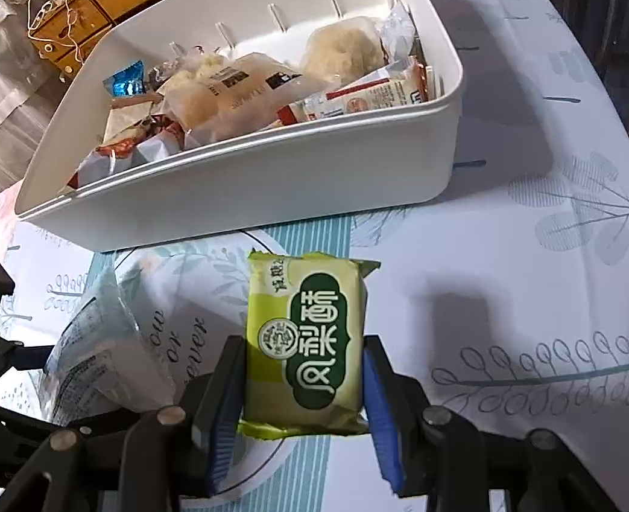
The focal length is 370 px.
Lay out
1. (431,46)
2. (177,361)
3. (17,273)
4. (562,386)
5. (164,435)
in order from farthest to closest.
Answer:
(17,273)
(177,361)
(431,46)
(562,386)
(164,435)

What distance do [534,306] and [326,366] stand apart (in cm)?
12.6

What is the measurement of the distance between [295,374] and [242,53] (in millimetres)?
339

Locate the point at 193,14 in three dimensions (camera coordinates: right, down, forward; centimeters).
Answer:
(-12.1, -24.5, 30.1)

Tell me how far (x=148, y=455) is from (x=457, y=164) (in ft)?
0.71

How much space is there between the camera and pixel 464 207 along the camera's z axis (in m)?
0.20

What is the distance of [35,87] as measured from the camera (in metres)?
1.00

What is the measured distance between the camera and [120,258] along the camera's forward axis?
27.5 cm

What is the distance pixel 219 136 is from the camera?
8.14 inches

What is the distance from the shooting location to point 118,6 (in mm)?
829

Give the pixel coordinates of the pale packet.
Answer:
[102,347]

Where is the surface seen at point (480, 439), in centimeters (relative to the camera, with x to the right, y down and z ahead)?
(3.6, 4.0, 6.7)

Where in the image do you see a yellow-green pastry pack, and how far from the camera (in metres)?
(304,341), 0.113 metres

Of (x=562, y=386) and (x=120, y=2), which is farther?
(x=120, y=2)

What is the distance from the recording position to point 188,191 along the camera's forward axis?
0.19m

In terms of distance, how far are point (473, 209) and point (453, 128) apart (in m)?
0.07

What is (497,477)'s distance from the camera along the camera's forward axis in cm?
6.2

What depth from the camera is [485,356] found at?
0.17m

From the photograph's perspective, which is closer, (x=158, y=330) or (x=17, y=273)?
(x=158, y=330)

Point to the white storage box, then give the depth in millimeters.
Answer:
(253, 172), 173 millimeters
